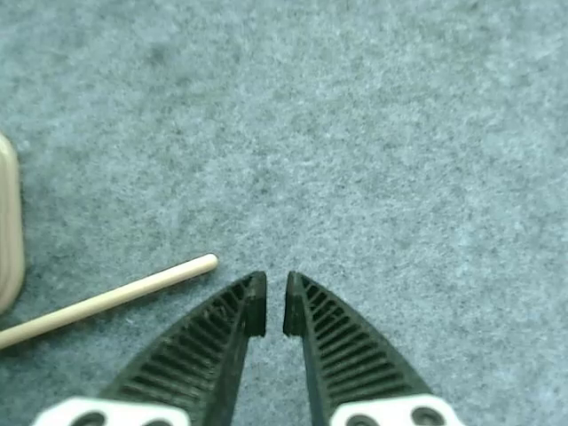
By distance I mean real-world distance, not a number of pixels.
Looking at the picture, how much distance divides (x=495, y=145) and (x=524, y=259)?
6.5 centimetres

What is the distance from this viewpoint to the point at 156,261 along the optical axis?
0.707 ft

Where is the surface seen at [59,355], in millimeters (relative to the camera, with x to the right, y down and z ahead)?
(-113, 76, 208)

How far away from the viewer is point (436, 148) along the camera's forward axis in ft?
0.754

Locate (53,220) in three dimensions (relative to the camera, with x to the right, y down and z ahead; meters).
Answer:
(-0.122, 0.007, 0.217)

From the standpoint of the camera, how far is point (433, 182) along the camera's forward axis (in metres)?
0.227

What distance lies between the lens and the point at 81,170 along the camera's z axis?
221 mm

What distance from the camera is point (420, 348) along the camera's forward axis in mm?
213

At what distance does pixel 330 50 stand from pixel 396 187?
0.291ft

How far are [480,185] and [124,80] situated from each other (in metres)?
0.209

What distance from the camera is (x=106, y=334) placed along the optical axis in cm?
21.0

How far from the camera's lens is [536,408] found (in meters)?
0.210

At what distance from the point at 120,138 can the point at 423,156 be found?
0.559ft

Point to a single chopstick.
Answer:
(114, 295)

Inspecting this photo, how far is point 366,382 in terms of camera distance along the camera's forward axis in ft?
0.277
